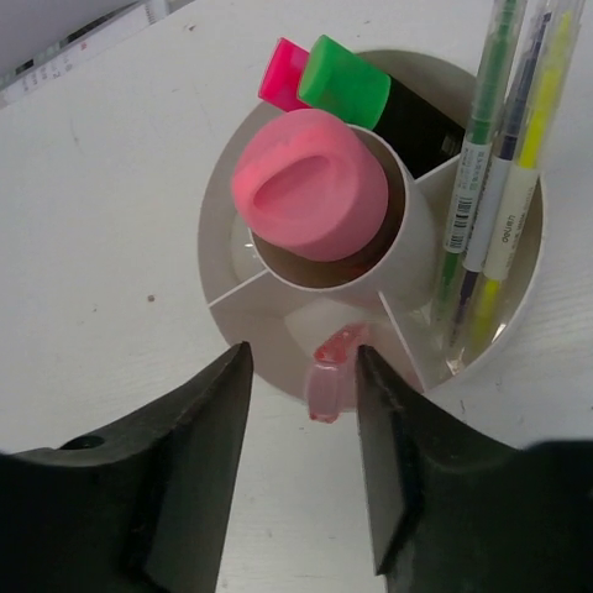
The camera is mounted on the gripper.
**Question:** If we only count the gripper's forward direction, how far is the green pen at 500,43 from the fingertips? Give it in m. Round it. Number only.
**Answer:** 0.08

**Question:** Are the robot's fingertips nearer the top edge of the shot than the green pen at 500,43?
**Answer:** no

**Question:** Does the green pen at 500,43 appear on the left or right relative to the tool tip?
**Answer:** right

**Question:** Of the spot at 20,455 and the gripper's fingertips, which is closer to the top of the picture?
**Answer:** the gripper's fingertips

